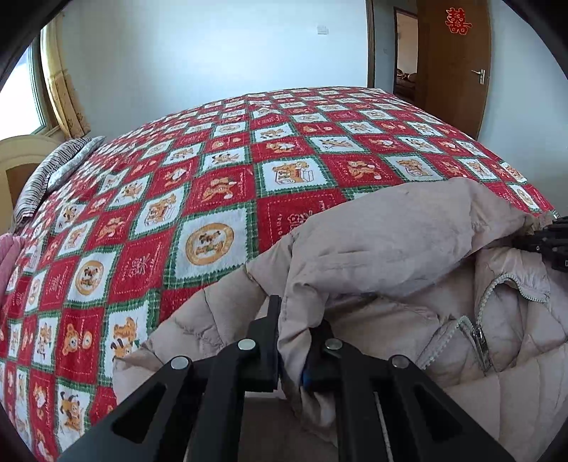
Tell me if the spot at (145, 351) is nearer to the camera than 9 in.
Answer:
Yes
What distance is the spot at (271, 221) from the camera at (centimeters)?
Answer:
21.8 cm
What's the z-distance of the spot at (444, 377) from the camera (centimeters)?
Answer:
9.8 cm
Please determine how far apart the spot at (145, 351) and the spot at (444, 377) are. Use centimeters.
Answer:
20.9 cm
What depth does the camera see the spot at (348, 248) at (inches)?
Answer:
4.0 in
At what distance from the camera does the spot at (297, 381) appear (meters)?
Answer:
0.071 m
